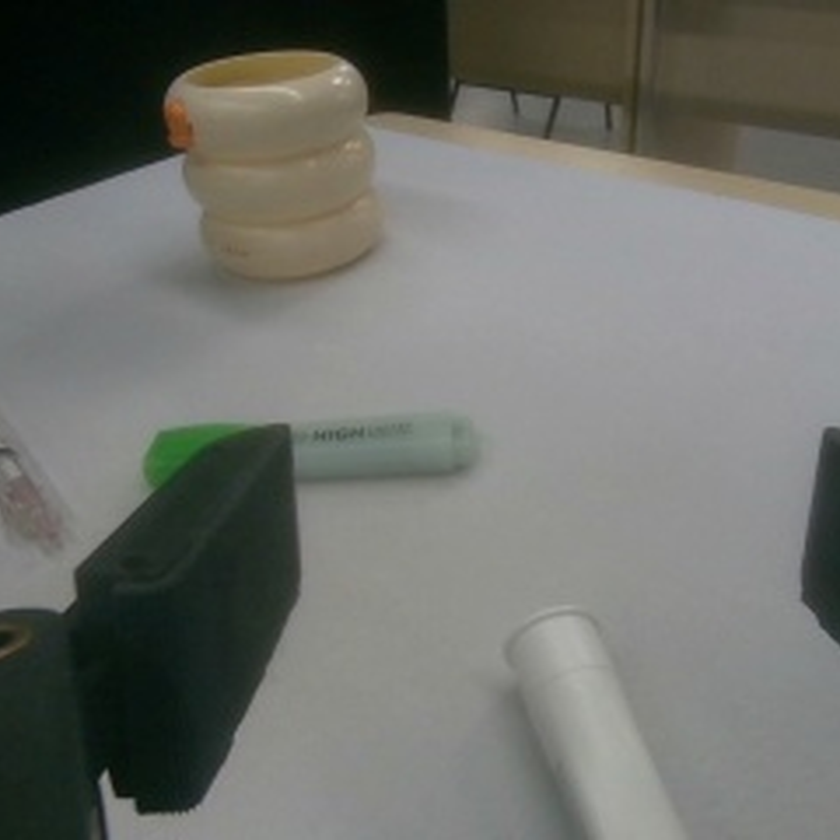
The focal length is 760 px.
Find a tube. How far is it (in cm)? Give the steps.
Position in the image: (600, 736)
Opposite edges: (543, 756), (633, 718)
Span in the image = sqrt((633 - 543)^2 + (756 - 718)^2) = 98 px
Actual span ≈ 2.3 cm
Depth = focal length * actual span / span in the image = 760 * 2.3 / 98 = 17.8 cm
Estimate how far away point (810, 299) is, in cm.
37.1
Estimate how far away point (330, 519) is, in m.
0.265
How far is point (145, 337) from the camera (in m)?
0.373
